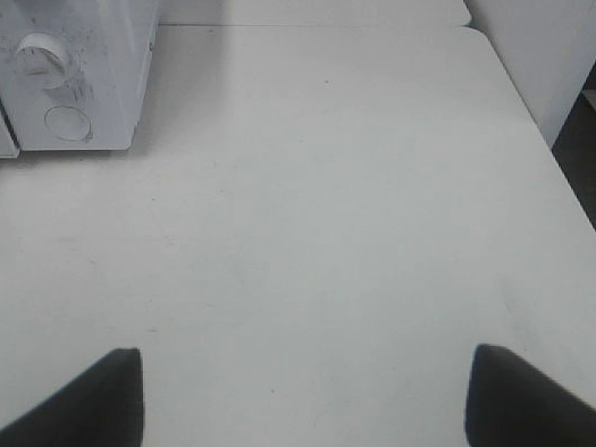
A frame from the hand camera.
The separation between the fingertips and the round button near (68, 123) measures 43 cm.
